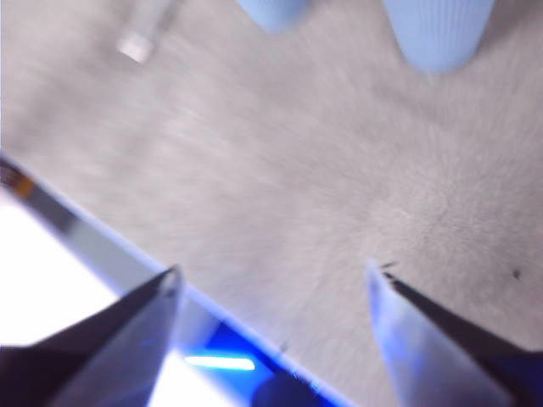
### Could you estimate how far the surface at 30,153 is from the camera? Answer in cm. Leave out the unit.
44.9

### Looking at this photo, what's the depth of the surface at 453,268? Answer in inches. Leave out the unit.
10.0

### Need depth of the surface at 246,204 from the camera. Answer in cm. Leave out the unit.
32.4

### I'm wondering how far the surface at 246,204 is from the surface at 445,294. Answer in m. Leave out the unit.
0.165

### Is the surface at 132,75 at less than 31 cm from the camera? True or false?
false

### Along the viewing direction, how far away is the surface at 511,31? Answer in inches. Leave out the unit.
10.8

